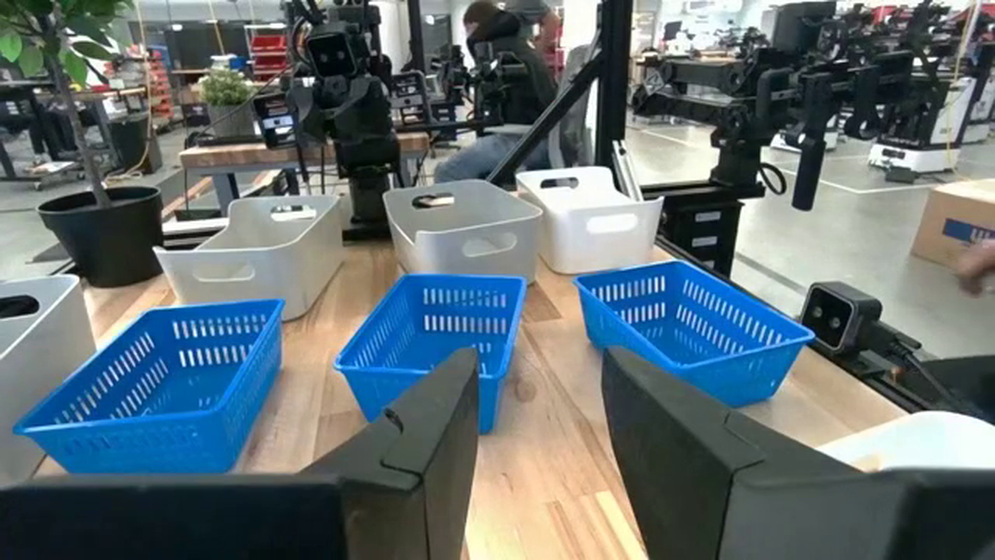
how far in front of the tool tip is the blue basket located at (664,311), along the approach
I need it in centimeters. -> 33.8 cm or so.
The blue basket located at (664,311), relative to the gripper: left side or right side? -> Right.
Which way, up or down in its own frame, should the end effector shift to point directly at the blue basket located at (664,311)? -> Move down.
